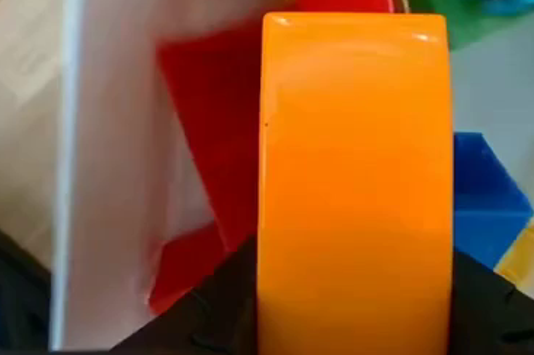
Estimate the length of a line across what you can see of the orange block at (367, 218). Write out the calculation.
True size ≈ 3.0 cm
Edges: (258, 218), (451, 218)
Apparent size = 451 - 258 = 193 px
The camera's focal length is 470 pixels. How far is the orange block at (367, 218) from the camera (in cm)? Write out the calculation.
Depth = focal length × true size / apparent size = 470 × 3.0 / 193 = 7.3 cm
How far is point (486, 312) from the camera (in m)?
0.07
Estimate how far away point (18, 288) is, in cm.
16.1
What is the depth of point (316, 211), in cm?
7.2
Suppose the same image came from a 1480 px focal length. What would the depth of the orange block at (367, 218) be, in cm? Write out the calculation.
Depth = focal length × true size / apparent size = 1480 × 3.0 / 193 = 23.0 cm
